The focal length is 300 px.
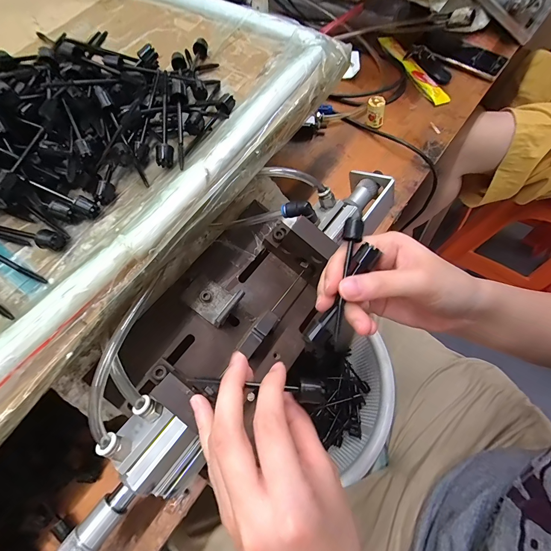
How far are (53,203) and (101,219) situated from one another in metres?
0.035

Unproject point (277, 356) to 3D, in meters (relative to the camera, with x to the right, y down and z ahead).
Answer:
(0.002, 0.083, 0.313)

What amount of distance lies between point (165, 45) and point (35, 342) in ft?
1.150

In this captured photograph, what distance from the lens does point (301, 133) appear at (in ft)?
1.540

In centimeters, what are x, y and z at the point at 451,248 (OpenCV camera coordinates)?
(62.3, -9.4, 107.3)

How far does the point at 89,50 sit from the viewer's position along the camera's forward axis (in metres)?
0.292

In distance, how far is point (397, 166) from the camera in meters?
0.462

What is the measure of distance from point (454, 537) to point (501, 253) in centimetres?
138.6

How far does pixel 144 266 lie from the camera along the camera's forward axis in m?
0.229

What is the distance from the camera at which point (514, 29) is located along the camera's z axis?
1.925ft

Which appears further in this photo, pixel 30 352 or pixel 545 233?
pixel 545 233

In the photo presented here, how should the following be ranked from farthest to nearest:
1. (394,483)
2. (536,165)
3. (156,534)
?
(536,165) > (394,483) > (156,534)

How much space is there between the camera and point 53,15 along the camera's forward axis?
40.1cm

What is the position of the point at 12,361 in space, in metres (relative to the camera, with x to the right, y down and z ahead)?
(-0.163, 0.053, 0.188)

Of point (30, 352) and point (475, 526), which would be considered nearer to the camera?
point (30, 352)

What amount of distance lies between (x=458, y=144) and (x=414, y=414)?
1.668ft

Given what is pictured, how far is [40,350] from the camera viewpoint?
19.6cm

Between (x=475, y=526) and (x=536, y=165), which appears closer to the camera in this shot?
(x=475, y=526)

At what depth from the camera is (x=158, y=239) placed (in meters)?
0.231

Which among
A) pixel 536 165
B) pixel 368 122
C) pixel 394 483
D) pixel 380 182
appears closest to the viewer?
pixel 380 182

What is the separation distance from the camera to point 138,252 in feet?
0.735

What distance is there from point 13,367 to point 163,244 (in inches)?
4.74

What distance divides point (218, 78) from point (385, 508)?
554 mm
